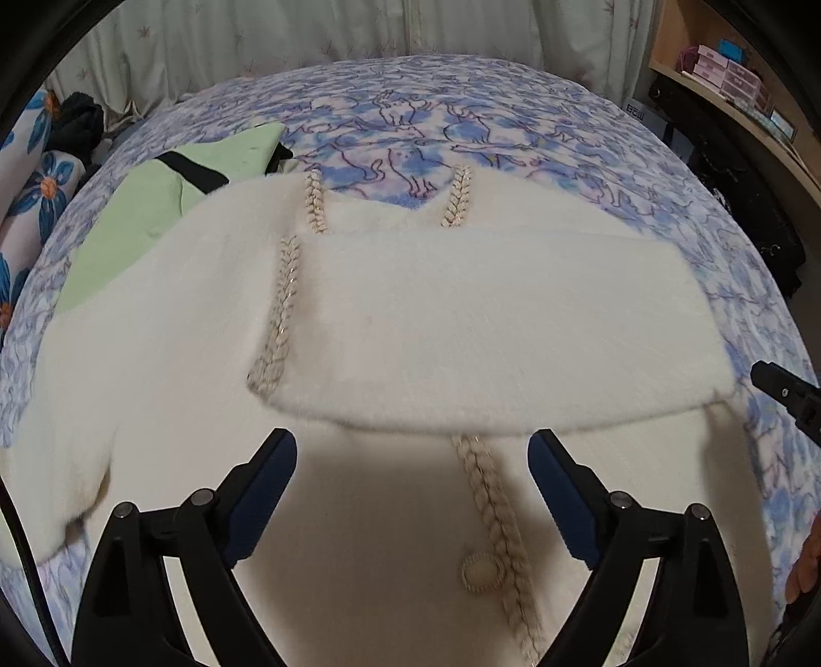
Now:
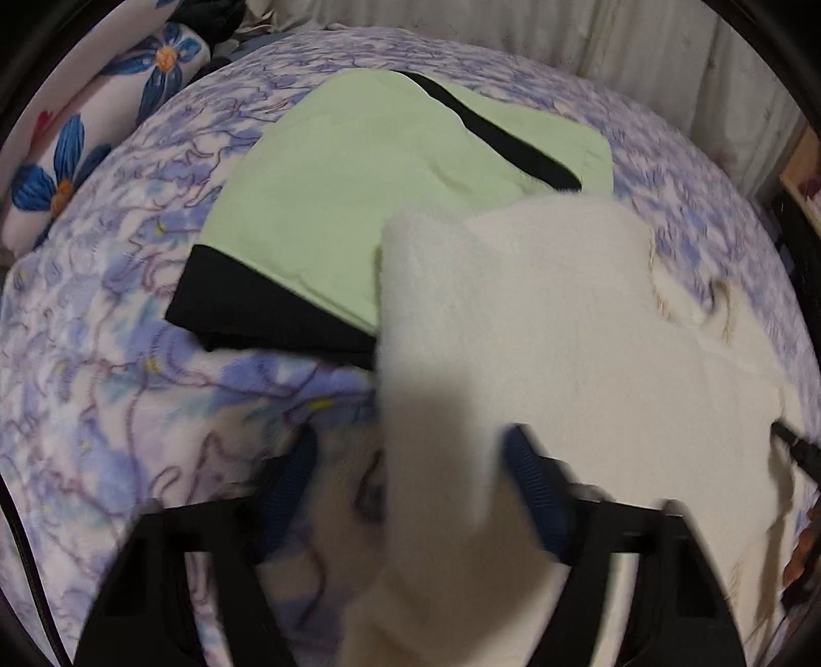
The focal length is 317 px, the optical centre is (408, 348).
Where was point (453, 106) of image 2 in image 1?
[181, 168]
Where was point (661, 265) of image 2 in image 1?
[349, 195]
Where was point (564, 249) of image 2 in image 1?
[174, 247]
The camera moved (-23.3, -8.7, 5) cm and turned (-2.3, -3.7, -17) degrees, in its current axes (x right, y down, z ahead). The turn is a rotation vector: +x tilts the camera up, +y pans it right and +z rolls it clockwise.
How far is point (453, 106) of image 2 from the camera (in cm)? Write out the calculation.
Same point in image 1: (181, 168)
Lens distortion: too large to triangulate
Depth ≈ 22.9 cm
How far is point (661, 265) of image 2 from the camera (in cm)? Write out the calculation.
Same point in image 1: (349, 195)
Lens distortion: too large to triangulate
Depth ≈ 22.1 cm
